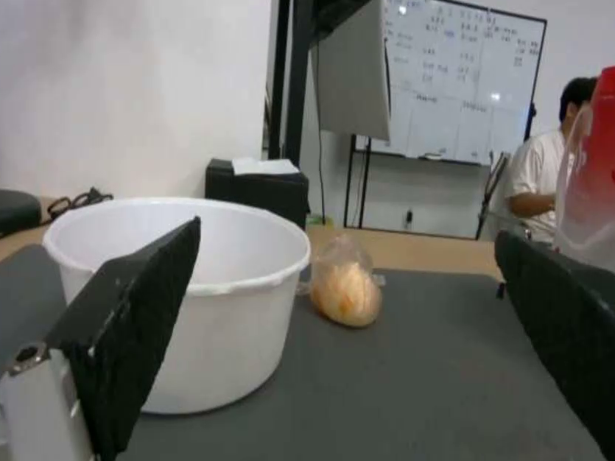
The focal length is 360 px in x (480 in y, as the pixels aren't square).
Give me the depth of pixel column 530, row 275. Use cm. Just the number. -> 10.3
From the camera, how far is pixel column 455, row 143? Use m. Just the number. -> 2.994
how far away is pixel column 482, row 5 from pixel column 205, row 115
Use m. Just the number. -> 2.862
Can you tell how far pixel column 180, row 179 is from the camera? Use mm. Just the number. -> 793
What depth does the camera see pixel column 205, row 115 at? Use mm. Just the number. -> 778
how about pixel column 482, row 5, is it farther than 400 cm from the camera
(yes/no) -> no
